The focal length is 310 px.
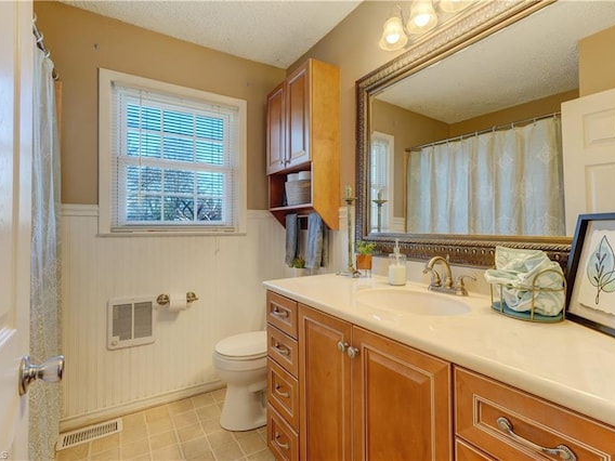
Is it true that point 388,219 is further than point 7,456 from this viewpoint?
Yes

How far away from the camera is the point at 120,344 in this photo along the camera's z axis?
77.7 inches

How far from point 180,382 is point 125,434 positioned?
43 centimetres

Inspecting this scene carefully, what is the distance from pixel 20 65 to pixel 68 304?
1.70 m

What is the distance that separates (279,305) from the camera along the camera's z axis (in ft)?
4.83

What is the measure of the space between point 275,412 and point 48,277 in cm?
128

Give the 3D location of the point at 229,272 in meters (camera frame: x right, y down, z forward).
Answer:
(-0.60, 0.32, 2.36)

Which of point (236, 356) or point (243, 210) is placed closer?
point (236, 356)

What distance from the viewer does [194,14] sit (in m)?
1.92

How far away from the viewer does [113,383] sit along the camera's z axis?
195 cm

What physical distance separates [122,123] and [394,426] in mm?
2272

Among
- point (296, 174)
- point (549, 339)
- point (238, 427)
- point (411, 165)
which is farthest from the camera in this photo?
point (296, 174)

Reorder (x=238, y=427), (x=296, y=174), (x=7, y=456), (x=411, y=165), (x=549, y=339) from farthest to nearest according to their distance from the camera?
(x=296, y=174)
(x=238, y=427)
(x=411, y=165)
(x=549, y=339)
(x=7, y=456)

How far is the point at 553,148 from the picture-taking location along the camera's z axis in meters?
1.04

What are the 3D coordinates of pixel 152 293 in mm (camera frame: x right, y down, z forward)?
(-1057, 431, 2080)

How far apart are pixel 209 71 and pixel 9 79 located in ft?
6.57

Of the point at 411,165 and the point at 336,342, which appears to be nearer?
the point at 336,342

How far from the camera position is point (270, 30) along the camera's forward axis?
2080mm

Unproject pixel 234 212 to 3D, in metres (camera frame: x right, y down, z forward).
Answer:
(-0.58, -0.14, 2.42)

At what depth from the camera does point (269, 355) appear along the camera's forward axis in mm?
1581

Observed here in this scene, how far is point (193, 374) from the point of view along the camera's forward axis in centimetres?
220

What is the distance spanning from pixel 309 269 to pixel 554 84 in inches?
66.3

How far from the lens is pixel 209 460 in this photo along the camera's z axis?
5.15 ft
